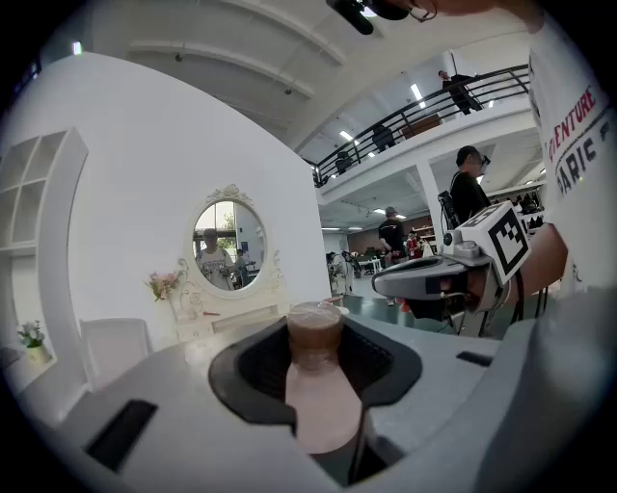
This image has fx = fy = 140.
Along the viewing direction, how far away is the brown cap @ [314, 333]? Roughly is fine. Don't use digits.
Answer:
seven centimetres
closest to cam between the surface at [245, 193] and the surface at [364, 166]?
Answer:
the surface at [245, 193]
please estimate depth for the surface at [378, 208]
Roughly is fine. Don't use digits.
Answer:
four hundred ninety-five centimetres
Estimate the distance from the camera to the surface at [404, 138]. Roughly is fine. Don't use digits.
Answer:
two hundred forty-one centimetres
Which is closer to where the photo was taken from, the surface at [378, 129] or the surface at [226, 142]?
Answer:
the surface at [226, 142]
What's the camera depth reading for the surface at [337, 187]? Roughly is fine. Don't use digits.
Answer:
three hundred fifty-nine centimetres
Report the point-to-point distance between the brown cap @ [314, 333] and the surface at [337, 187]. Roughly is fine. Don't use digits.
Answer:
three hundred ninety-one centimetres
